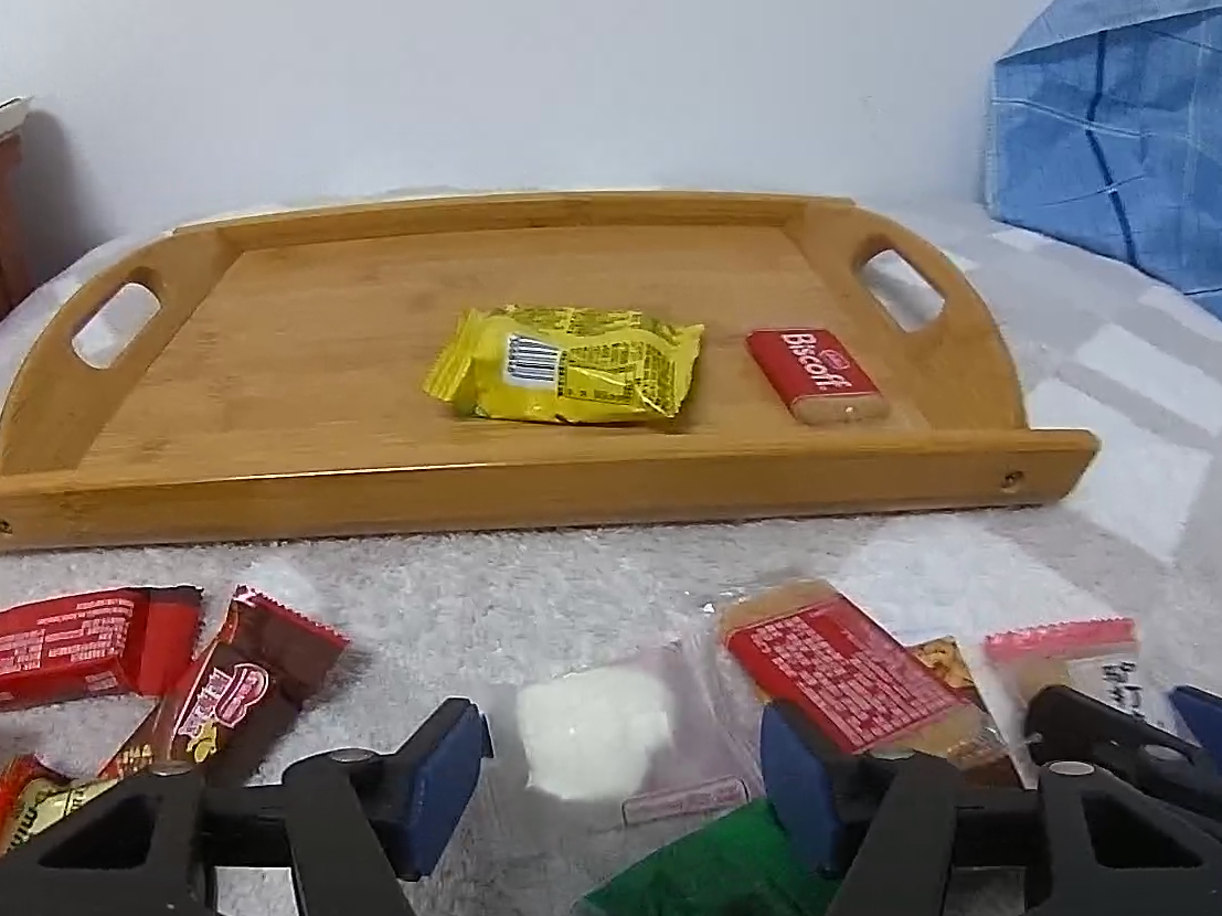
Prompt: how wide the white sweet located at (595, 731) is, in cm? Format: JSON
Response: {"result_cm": 3.5}

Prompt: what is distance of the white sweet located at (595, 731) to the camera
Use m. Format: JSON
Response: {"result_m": 0.187}

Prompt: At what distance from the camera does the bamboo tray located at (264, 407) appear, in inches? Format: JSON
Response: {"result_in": 10.8}

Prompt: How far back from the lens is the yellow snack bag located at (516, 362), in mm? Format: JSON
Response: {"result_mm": 258}

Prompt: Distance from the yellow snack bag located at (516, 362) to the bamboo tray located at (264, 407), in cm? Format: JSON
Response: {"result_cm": 9.6}

